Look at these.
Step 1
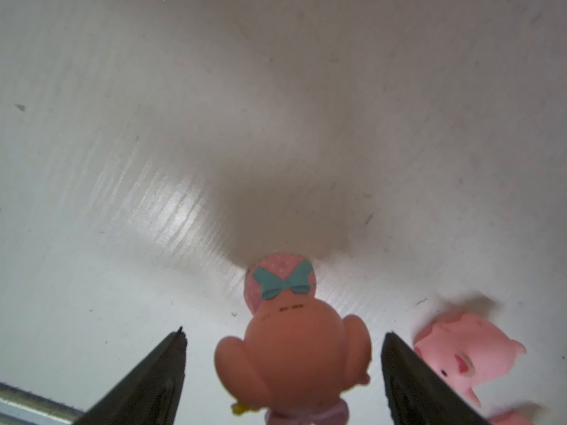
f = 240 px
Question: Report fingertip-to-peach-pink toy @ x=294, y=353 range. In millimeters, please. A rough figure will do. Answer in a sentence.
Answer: I estimate 19 mm.

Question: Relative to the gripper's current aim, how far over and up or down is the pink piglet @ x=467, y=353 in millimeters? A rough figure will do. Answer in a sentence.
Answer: It needs 95 mm right and 29 mm down.

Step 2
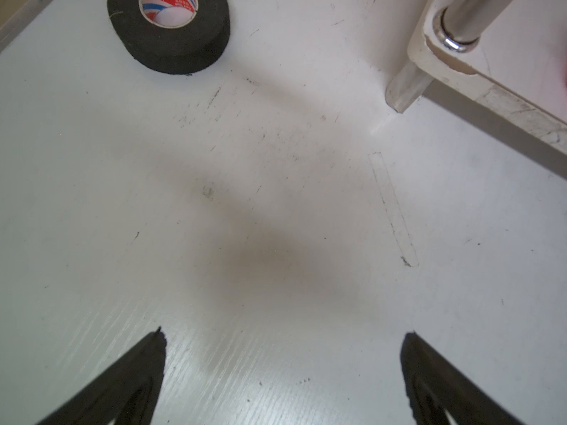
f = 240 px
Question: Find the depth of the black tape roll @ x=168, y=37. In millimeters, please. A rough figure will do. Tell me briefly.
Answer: About 176 mm from the camera.

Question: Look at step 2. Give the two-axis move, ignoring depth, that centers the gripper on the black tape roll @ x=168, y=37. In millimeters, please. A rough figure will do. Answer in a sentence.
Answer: Correction is 85 mm left and 117 mm up.

